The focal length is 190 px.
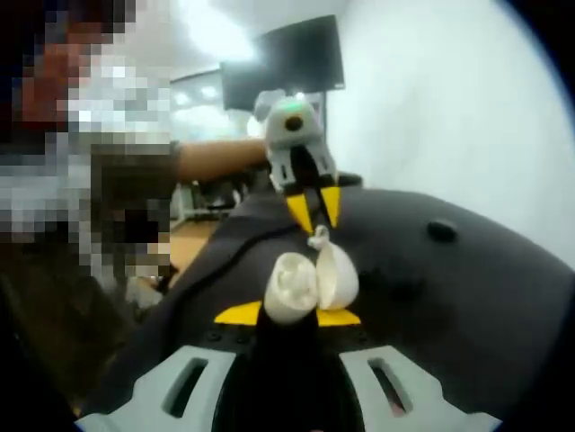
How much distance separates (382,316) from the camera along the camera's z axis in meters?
0.108

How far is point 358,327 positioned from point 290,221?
247 mm

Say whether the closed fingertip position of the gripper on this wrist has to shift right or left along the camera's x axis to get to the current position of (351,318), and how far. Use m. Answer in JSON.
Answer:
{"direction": "right", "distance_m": 0.022}

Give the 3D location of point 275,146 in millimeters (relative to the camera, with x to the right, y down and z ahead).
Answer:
(-18, -99, 254)

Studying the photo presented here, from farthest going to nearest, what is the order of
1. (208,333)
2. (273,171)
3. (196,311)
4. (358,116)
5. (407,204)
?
1. (358,116)
2. (407,204)
3. (273,171)
4. (196,311)
5. (208,333)

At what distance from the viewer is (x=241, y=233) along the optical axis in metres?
0.267

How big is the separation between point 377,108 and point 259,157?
1.025 meters

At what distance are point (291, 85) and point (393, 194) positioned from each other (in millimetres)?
580

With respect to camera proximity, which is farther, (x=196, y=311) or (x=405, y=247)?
(x=405, y=247)

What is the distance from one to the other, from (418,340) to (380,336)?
2.7cm

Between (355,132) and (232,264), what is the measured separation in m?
1.505

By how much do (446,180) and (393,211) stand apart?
38.7 centimetres

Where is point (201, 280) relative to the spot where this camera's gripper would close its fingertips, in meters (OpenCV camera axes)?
(-0.090, 0.002, 0.026)

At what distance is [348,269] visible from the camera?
0.320 feet

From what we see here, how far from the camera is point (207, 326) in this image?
0.103 m

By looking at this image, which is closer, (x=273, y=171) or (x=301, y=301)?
(x=301, y=301)

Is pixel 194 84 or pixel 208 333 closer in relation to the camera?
pixel 208 333

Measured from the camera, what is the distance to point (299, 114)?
0.690 ft

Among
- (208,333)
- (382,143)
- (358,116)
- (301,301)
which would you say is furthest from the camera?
(358,116)

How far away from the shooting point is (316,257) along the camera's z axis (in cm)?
19.9

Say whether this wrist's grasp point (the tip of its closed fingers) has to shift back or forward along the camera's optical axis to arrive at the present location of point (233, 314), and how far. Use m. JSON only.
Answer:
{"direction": "back", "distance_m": 0.039}

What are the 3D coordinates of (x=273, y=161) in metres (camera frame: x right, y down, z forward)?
(-0.021, -0.077, 0.255)

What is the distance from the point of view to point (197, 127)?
2316 mm

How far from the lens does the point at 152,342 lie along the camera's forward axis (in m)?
0.078

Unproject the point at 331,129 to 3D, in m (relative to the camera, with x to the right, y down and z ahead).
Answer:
(0.505, -1.021, 2.002)

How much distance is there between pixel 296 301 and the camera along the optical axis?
0.297 ft

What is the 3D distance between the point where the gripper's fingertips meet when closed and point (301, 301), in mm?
39
